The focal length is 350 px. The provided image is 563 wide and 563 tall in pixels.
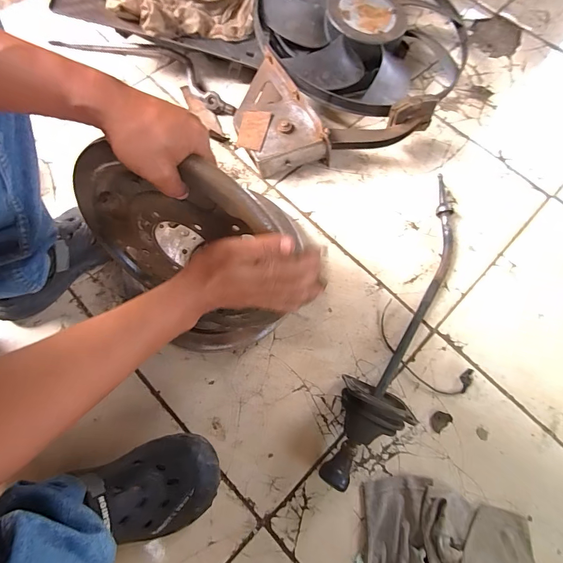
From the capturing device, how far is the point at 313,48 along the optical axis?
73.1cm

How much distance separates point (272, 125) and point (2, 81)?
18.76 inches

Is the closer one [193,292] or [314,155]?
[193,292]

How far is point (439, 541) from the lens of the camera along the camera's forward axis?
18.38 inches

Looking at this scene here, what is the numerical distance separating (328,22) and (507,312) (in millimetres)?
667

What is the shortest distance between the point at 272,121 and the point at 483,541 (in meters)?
0.746

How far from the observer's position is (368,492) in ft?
1.691

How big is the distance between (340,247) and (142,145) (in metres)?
0.431

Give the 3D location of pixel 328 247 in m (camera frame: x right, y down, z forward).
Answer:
(0.089, -0.064, 0.665)

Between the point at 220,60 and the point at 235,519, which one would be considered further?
the point at 220,60

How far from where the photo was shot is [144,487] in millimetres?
453

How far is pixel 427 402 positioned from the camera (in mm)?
560

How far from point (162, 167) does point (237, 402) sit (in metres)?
0.386

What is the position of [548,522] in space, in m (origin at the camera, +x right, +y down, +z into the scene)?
(0.377, 0.340, 0.500)

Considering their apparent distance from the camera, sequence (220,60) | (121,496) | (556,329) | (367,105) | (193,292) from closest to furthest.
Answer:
1. (193,292)
2. (121,496)
3. (556,329)
4. (367,105)
5. (220,60)

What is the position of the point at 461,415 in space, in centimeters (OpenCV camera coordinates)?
(28.2, 21.0, 55.3)

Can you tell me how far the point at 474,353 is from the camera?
58.9cm

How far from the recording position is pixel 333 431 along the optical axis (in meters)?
0.550

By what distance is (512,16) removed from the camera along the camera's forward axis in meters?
0.879

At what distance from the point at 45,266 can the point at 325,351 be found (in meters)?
0.450

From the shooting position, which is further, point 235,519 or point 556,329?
point 556,329

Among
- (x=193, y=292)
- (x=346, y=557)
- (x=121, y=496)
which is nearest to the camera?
(x=193, y=292)

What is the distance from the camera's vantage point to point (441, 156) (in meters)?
0.738
